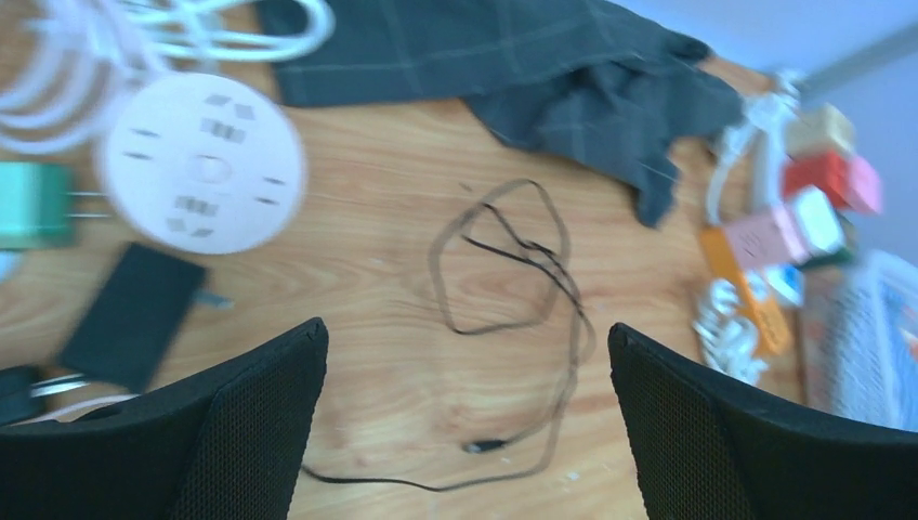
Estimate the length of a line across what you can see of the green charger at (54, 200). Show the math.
Physical span ≈ 4.4 cm
Edge pixels: (54, 164), (54, 247)
Apparent span = 247 − 164 = 83 px
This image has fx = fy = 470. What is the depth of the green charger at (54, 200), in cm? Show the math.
Depth = focal length × physical span ÷ apparent span = 470 × 4.4 ÷ 83 = 24.9 cm
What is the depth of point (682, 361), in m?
0.10
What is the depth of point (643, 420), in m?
0.11
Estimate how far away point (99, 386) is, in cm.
24.8
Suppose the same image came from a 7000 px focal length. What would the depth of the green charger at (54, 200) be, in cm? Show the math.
Depth = focal length × physical span ÷ apparent span = 7000 × 4.4 ÷ 83 = 371.1 cm
